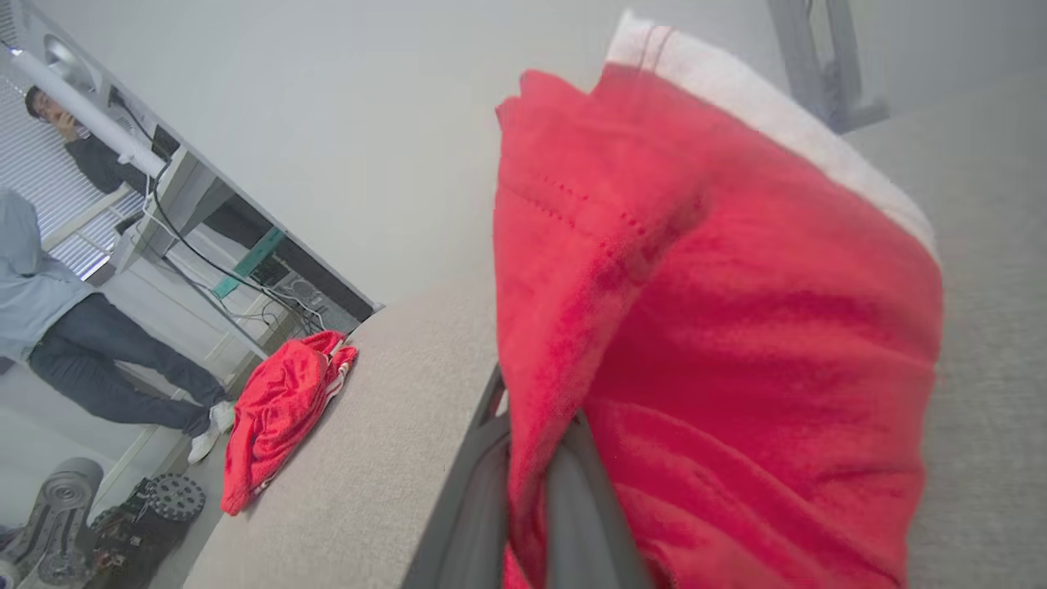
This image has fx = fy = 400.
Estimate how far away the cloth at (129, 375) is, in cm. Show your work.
Real size ≈ 36.3 cm
Opposite edges: (100, 417), (156, 339)
Size in pixels = √((156 − 100)² + (417 − 339)²) = 96 px
Distance from the camera = focal length × real size ÷ size in pixels = 400 × 36.3 ÷ 96 = 151.2 cm
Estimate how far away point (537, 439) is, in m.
0.074
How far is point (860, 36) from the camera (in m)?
0.422
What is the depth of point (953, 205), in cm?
17.2
